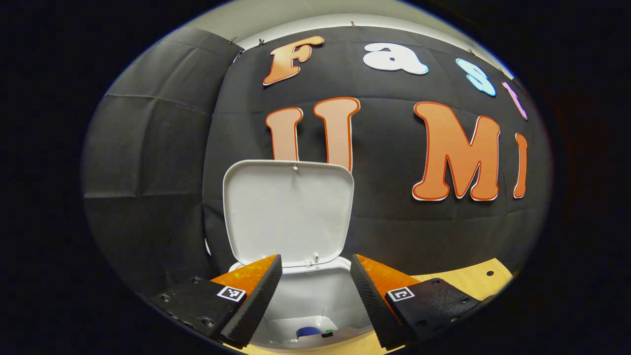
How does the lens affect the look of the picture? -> Fisheye distortion, with black around the edges
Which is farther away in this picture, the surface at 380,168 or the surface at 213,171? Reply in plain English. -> In terms of distance to the camera, between the surface at 380,168 and the surface at 213,171 the larger belongs to the surface at 213,171.
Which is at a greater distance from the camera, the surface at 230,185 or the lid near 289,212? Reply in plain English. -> Comparing how far the surface at 230,185 and the lid near 289,212 are from the camera, the farther is the lid near 289,212.
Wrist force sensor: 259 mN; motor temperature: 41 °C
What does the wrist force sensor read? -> 259 mN
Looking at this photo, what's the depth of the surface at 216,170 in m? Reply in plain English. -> The surface at 216,170 sits 0.554 meters from the camera.
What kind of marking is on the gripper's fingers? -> Each finger has a small square black-and-white marker on it.
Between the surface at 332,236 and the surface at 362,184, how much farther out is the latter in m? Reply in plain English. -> The difference in camera distance, the surface at 362,184 minus the surface at 332,236, is 0.156 meters.
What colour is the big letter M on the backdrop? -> Orange
